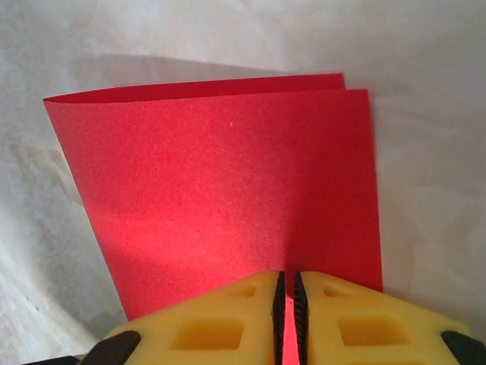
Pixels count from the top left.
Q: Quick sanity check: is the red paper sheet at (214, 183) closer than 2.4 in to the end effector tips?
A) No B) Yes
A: B)
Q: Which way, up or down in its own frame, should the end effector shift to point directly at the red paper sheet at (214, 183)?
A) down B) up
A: B)
